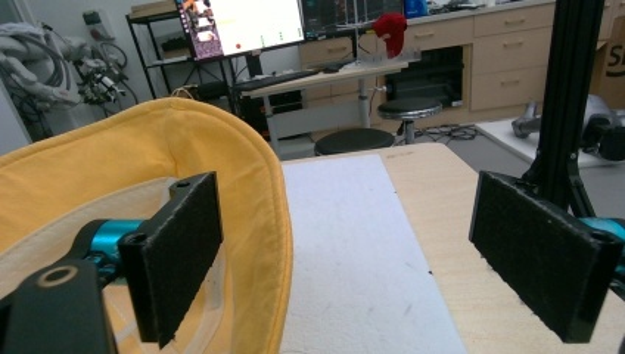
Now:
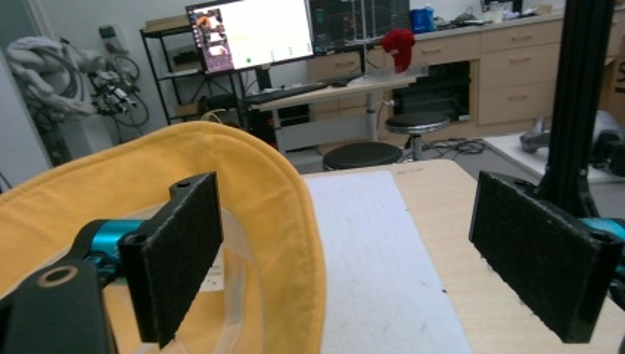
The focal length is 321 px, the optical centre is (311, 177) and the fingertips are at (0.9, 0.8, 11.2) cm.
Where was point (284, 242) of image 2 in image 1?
[254, 220]
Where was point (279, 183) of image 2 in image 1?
[251, 159]
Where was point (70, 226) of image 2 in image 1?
[35, 211]
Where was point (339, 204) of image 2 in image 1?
[327, 188]
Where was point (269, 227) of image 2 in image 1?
[240, 206]
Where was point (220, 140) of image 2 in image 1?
[191, 117]
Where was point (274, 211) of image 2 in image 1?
[246, 189]
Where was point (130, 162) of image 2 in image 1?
[99, 143]
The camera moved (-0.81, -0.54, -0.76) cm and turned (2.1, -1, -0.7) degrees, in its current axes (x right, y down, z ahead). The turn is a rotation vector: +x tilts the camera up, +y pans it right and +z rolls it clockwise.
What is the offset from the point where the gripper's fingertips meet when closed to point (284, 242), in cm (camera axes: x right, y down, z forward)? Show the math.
Match in image 1: (254, 220)
Lens distortion: small
With the camera's turn undone = (254, 220) rotated by (-2.1, 1, 0.7) degrees = (259, 231)
Shift in x = 259 − 284 = -25 px
Pixels from centre = 259 − 311 = -52 px
Depth = (focal length × move right − pixels from centre × move ahead) ÷ shift = (321 × (-0.81) − (-52) × (-0.76)) ÷ (-25) = (-260.01 − 39.52) ÷ (-25) = -299.53 ÷ (-25) = 12.0 cm
Right of the camera = (x − centre x) × depth ÷ focal length = (284 − 311) × 12.0 ÷ 321 = -1.0 cm
Down from the camera = (y − centre y) × depth ÷ focal length = (242 − 177) × 12.0 ÷ 321 = 2.4 cm
Offset = (right, down, depth) − fingertips = (-1.0, 2.4, 12.0) − (0.9, 0.8, 11.2) = (-1.9, 1.6, 0.8) cm
Between the fingers? maybe
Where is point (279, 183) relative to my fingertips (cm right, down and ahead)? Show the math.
Match in image 1: (251, 159)
Lens distortion: small
With the camera's turn undone = (251, 159) rotated by (-2.1, 1, 0.7) degrees = (257, 170)
Shift in x = 257 − 279 = -22 px
Pixels from centre = 257 − 311 = -54 px
Depth = (focal length × move right − pixels from centre × move ahead) ÷ shift = (321 × (-0.81) − (-54) × (-0.76)) ÷ (-22) = (-260.01 − 41.04) ÷ (-22) = -301.05 ÷ (-22) = 13.7 cm
Right of the camera = (x − centre x) × depth ÷ focal length = (279 − 311) × 13.7 ÷ 321 = -1.4 cm
Down from the camera = (y − centre y) × depth ÷ focal length = (183 − 177) × 13.7 ÷ 321 = 0.3 cm
Offset = (right, down, depth) − fingertips = (-1.4, 0.3, 13.7) − (0.9, 0.8, 11.2) = (-2.3, -0.5, 2.5) cm
Between the fingers? no
